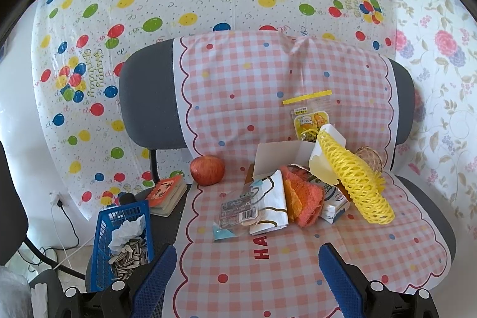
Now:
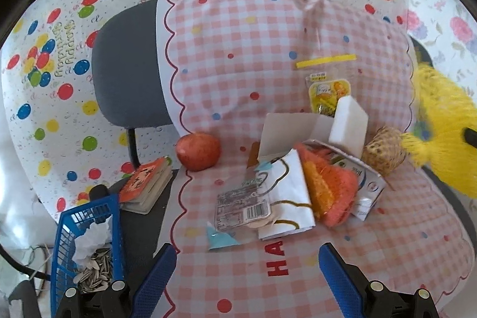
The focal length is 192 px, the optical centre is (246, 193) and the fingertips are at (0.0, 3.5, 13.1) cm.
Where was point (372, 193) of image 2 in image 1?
[337, 202]
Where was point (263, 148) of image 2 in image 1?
[256, 169]
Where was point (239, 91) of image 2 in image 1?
[238, 124]
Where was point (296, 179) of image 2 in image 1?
[278, 192]
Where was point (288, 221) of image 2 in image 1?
[270, 221]
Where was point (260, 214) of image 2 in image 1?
[250, 216]
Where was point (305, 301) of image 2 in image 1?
[279, 277]
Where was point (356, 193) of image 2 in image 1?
[322, 202]
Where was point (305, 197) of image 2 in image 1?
[283, 204]
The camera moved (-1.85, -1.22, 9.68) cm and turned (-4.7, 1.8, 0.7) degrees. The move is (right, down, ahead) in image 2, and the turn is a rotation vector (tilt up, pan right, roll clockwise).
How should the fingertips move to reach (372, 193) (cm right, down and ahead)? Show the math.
Same point in image 1: (337, 202)
Lens distortion: too large to triangulate
Estimated depth ≈ 21.3 cm
Right of the camera ≈ 16.6 cm
Down from the camera ≈ 0.0 cm
Offset = (right, down, depth) − fingertips = (16.6, 0.0, 21.3) − (0.0, 3.5, 13.1) = (16.6, -3.5, 8.2) cm
Would closing now pinch that exact spot? no
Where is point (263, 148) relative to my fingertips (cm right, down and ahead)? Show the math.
Same point in image 1: (256, 169)
Lens distortion: small
With the camera's turn undone = (256, 169) rotated by (4.7, -1.8, -0.7) degrees = (250, 153)
Disparity in x = 250 − 263 = -13 px
Pixels from centre = 250 − 246 = 4 px
Depth = (focal length × move right − pixels from centre × move ahead) / disparity = (192 × (-1.85) − 4 × 9.68) / (-13) = (-355.2 − 38.72) / (-13) = -393.92 / (-13) = 30.3 cm
Right of the camera ≈ 2.7 cm
Down from the camera ≈ -7.3 cm
Offset = (right, down, depth) − fingertips = (2.7, -7.3, 30.3) − (0.0, 3.5, 13.1) = (2.7, -10.8, 17.2) cm
Would closing now pinch that exact spot? no
